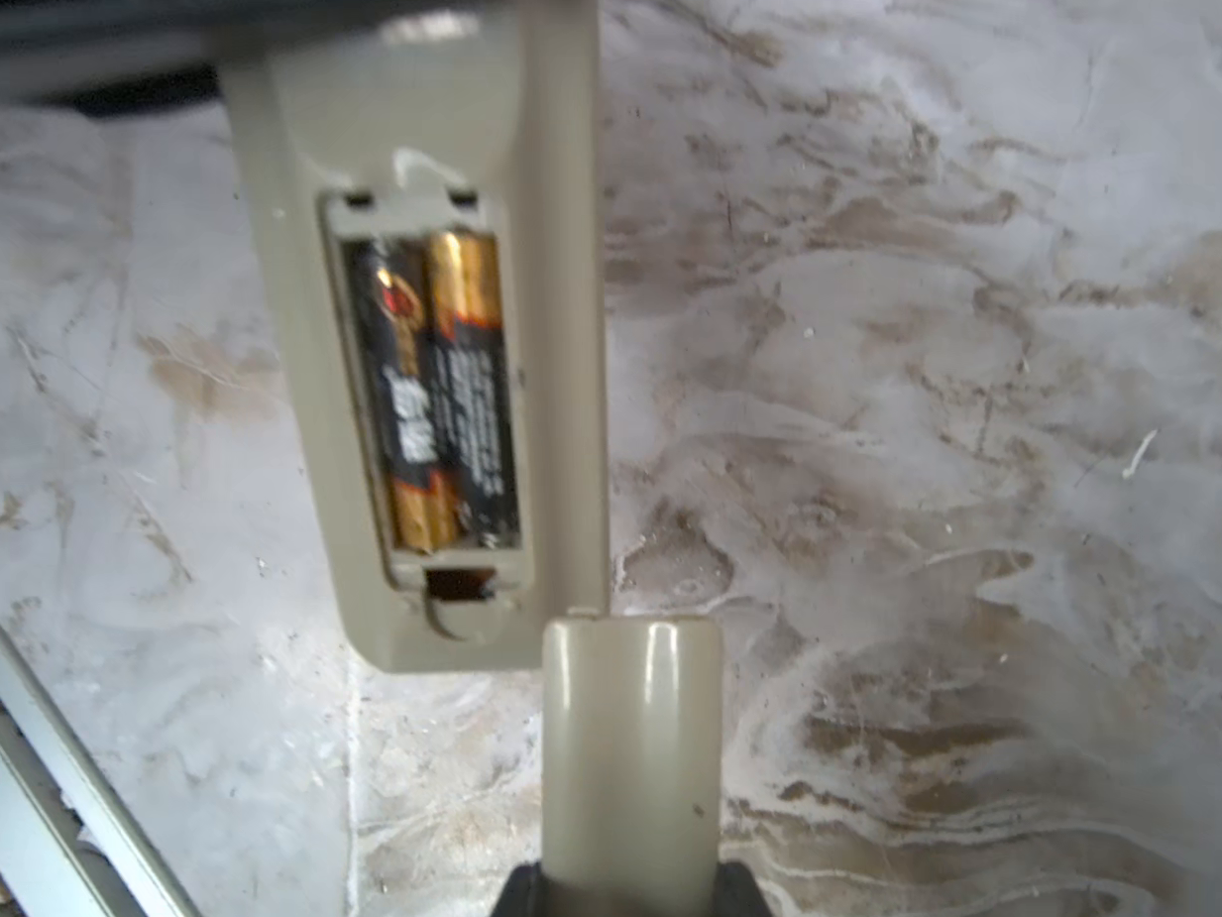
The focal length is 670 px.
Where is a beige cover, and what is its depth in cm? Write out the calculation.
Position in the image: (632, 744)
Endpoints: (541, 849), (717, 855)
Size in the image = √((717 - 541)² + (855 - 849)²) = 176 px
True size ≈ 2.3 cm
Depth = focal length · true size / size in the image = 670 · 2.3 / 176 = 8.8 cm
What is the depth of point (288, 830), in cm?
21.4
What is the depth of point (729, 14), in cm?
25.4
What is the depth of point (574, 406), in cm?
10.2
